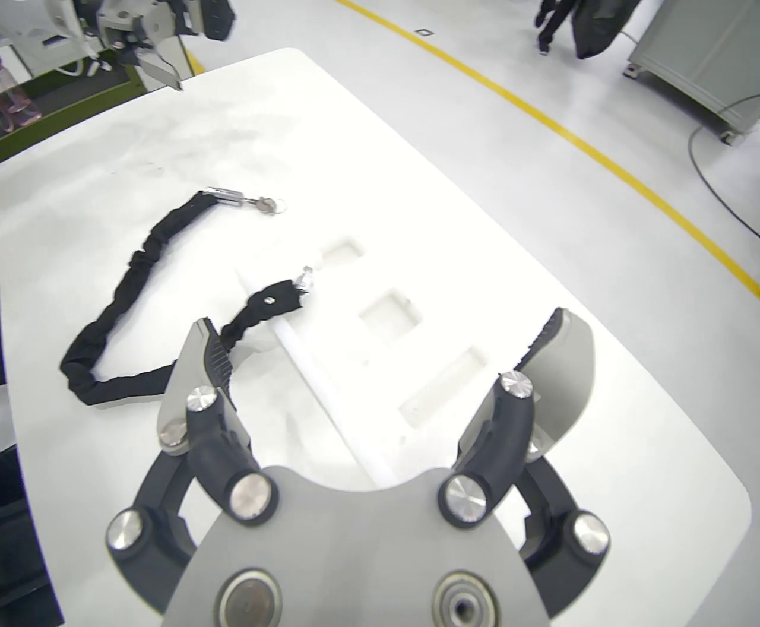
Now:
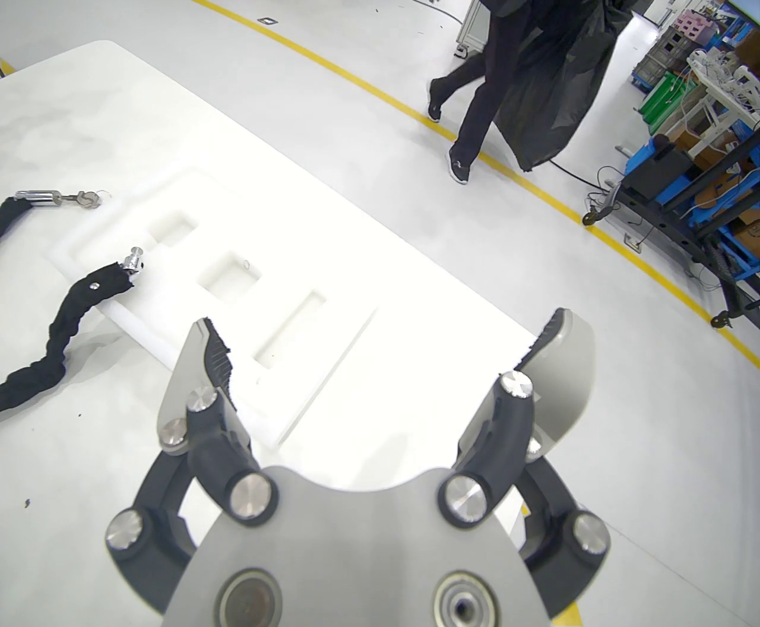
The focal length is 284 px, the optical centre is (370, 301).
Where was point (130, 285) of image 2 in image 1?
[299, 305]
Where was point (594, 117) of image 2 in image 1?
out of view
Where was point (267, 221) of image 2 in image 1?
[433, 258]
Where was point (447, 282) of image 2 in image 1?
[623, 365]
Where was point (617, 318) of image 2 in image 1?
out of view
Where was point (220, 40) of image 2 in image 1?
[376, 50]
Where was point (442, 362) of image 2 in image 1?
[602, 468]
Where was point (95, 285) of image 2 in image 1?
[269, 299]
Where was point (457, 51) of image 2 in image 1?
[627, 70]
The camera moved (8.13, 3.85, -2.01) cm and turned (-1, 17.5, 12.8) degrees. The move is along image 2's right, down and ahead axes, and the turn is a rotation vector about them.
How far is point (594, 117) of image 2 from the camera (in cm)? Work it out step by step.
In image 1: out of view, so can't triangulate
Depth ≈ 245.9 cm
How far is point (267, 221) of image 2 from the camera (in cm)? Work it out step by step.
In image 1: (433, 258)
Lens distortion: small
Without the rotation = (433, 258) rotated by (1, -17.5, -12.8) degrees = (334, 250)
Disparity in x = 334 - 267 = 67 px
Pixels from centre = 334 - 370 = -36 px
Depth = (focal length · move right - pixels from centre · move ahead) / disparity = (284 · 8.13 - (-36) · (-2.01)) / 67 = (2308.92 - 72.36) / 67 = 2236.56 / 67 = 33.4 cm
